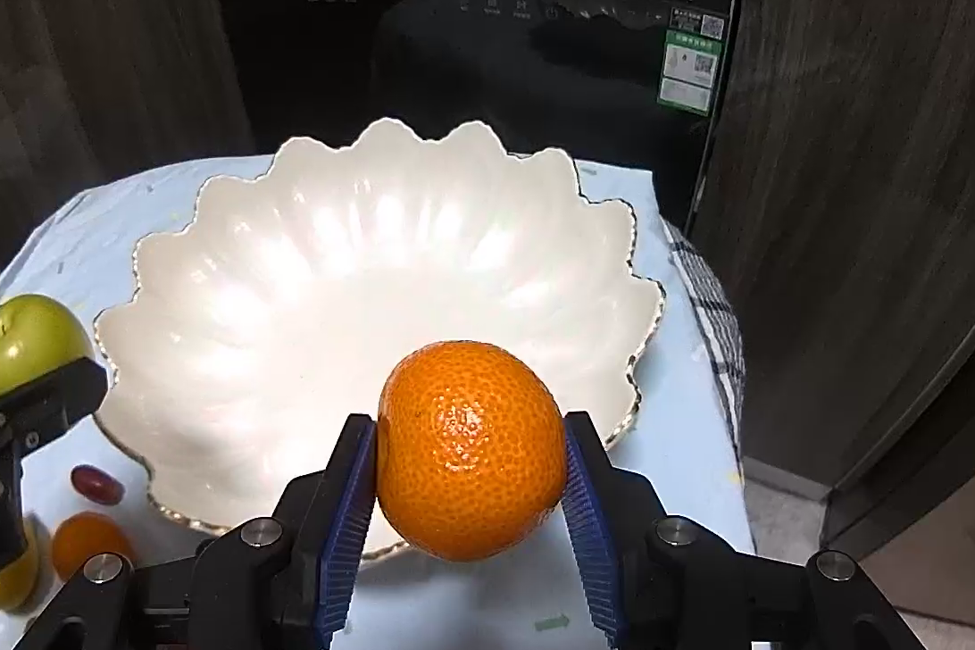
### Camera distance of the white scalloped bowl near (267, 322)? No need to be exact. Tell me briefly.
The depth is 32 cm.

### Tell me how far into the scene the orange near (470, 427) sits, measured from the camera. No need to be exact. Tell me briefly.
Around 10 cm.

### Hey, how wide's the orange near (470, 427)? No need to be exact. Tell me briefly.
Maybe 4 cm.

